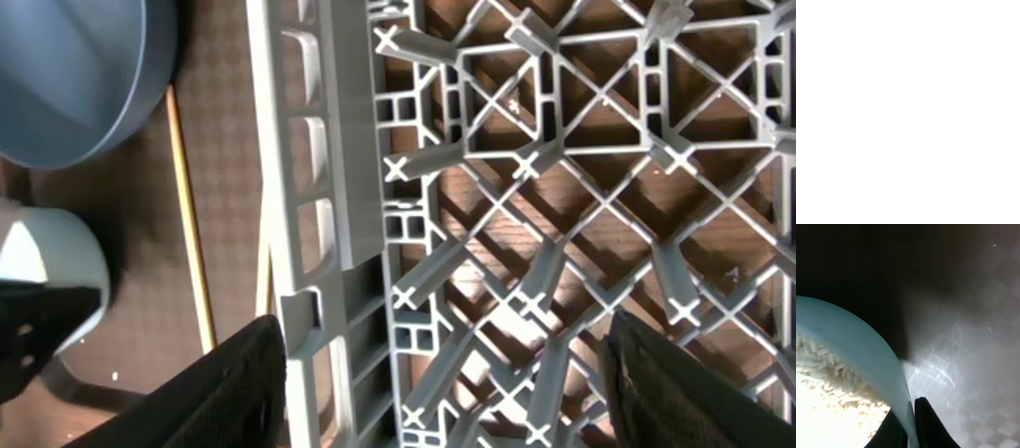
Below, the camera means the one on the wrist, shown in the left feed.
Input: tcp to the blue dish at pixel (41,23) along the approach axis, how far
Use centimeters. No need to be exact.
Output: 32
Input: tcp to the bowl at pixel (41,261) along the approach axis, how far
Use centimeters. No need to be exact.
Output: 21
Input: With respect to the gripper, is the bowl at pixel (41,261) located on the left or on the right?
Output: left
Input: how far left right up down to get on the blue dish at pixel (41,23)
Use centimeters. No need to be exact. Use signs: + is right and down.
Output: -30, -1
